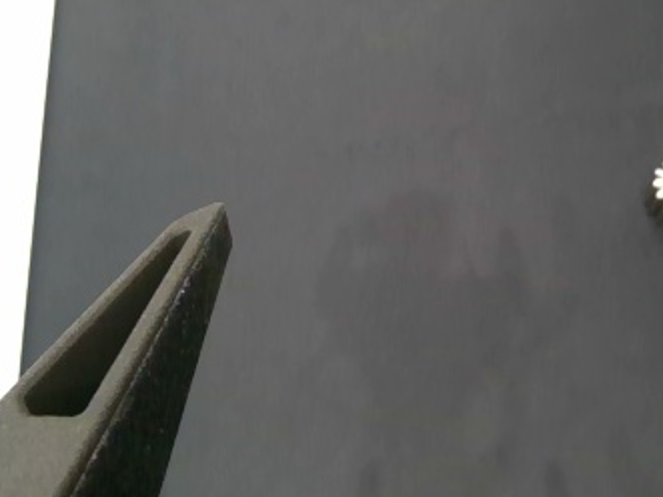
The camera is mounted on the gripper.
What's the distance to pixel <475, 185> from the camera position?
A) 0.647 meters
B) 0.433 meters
B

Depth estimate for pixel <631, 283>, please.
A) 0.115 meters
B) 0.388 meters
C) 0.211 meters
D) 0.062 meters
B

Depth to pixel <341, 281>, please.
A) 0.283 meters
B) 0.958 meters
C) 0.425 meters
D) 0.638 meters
C

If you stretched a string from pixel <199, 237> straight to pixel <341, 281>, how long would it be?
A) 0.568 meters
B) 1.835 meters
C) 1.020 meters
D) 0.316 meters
D

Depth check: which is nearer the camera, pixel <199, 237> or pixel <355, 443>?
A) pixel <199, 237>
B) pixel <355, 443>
A

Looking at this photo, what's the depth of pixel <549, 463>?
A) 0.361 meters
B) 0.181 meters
A

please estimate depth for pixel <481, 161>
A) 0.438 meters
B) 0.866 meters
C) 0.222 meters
A

